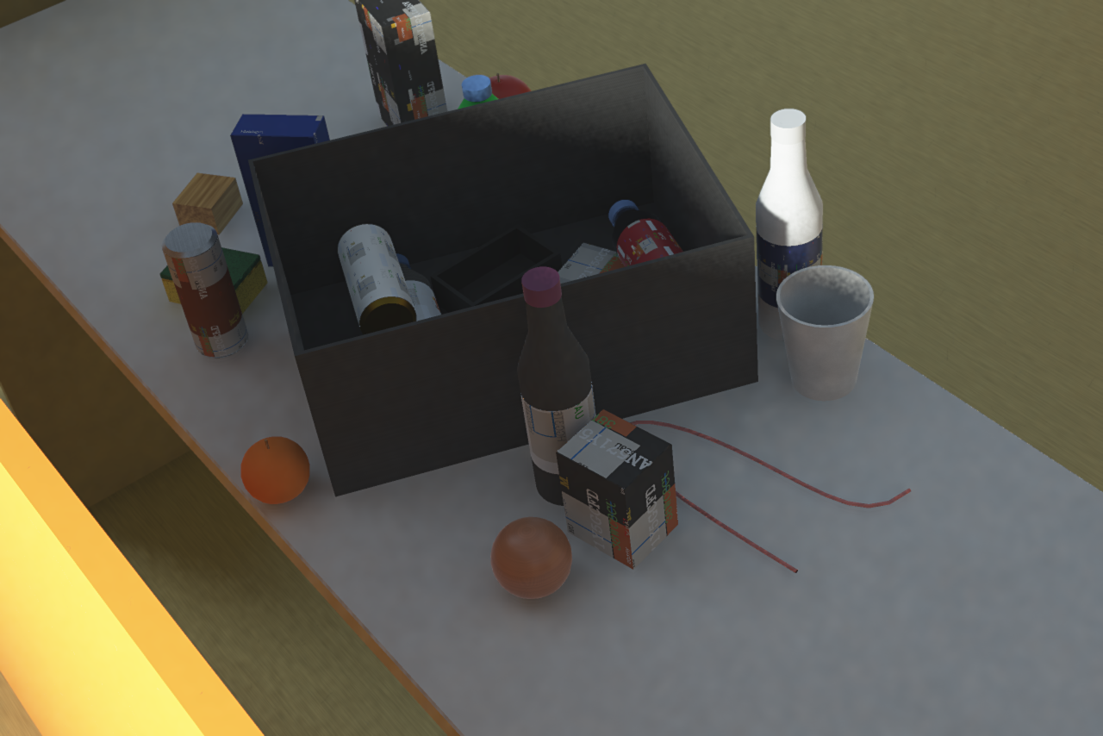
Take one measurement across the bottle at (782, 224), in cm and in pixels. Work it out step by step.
Physical span ~ 5.9 cm
Opposite edges: (756, 224), (822, 224)
Apparent span = 822 - 756 = 66 px
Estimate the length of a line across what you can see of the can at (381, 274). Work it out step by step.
Physical span ~ 5.2 cm
Opposite edges: (347, 284), (401, 269)
Apparent span = sqrt((401 - 347)**2 + (284 - 269)**2) = 56 px
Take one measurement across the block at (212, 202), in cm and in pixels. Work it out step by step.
Physical span ~ 6.5 cm
Opposite edges: (179, 195), (239, 209)
Apparent span = sqrt((239 - 179)**2 + (209 - 195)**2) = 62 px
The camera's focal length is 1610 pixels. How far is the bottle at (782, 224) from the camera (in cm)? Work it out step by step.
Depth = focal length * physical span / apparent span = 1610 * 5.9 / 66 = 143.9 cm
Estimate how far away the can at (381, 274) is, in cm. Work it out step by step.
Depth = focal length * physical span / apparent span = 1610 * 5.2 / 56 = 149.5 cm
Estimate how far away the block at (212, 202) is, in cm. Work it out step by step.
Depth = focal length * physical span / apparent span = 1610 * 6.5 / 62 = 168.8 cm
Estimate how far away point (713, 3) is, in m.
3.60
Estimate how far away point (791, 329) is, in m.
1.40
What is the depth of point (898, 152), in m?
3.12
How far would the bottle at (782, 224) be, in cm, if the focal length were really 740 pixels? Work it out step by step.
Depth = focal length * physical span / apparent span = 740 * 5.9 / 66 = 66.2 cm
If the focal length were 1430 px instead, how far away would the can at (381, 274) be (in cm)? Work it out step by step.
Depth = focal length * physical span / apparent span = 1430 * 5.2 / 56 = 132.8 cm
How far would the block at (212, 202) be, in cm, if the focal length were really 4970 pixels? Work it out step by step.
Depth = focal length * physical span / apparent span = 4970 * 6.5 / 62 = 521.0 cm
